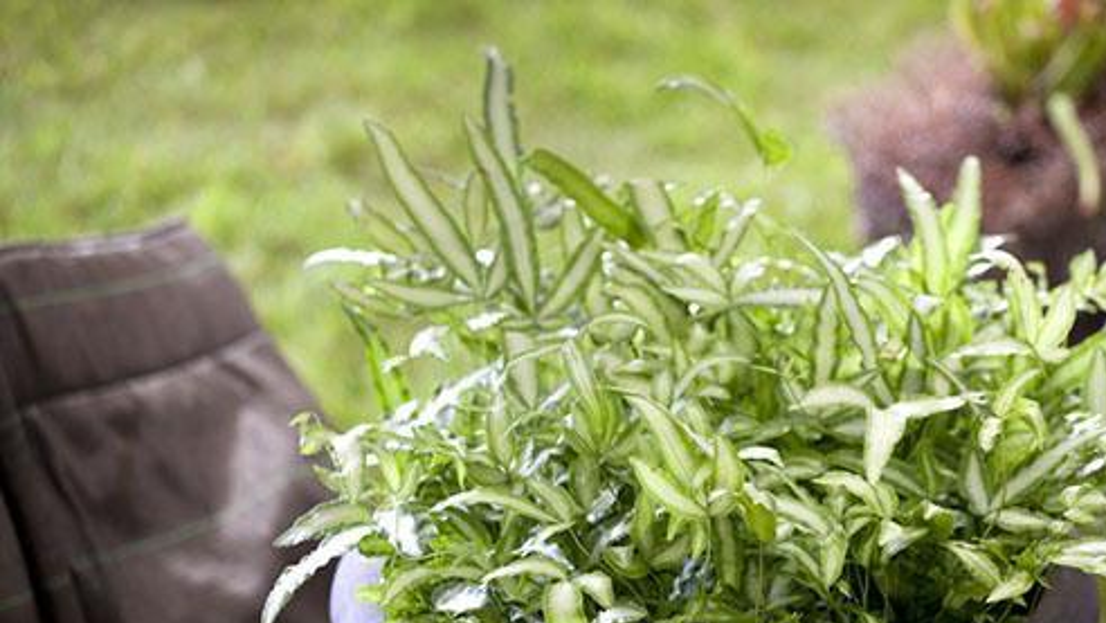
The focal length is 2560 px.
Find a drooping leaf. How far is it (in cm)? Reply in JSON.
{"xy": [423, 205], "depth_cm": 131.3}
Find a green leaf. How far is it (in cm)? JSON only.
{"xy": [509, 214], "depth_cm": 131.8}
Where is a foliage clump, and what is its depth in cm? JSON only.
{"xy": [722, 446], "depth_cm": 117.7}
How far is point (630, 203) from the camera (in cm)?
137.2
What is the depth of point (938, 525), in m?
1.218
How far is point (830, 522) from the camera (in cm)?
120.4
